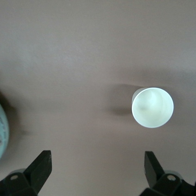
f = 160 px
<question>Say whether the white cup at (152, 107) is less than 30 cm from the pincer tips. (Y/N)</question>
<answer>Y</answer>
